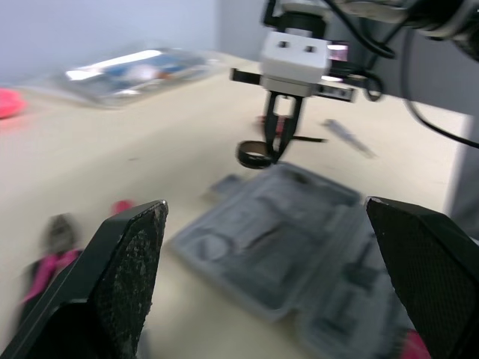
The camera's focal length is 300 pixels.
Operator: so where's the black tape roll relative to the camera? x, y, z please, in centimetres, axes x right, y up, z backward.
Robot: [0.8, 2.5, -31.8]
